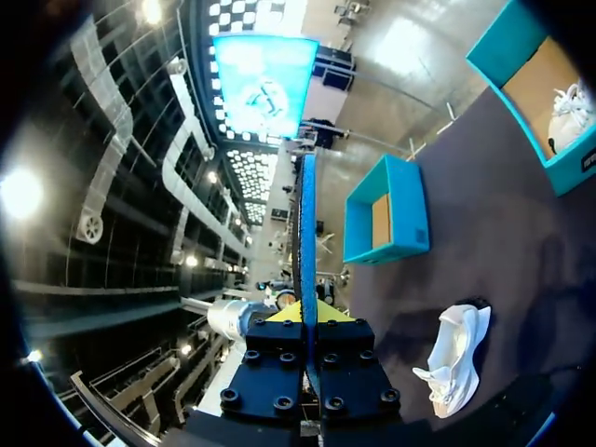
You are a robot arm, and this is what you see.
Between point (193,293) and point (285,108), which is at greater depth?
point (193,293)
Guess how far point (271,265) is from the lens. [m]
6.95 m
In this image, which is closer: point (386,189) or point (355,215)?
point (386,189)
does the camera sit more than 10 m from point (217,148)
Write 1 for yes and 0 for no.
0
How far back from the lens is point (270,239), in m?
7.14 m
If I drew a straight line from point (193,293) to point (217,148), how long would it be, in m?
5.79 m
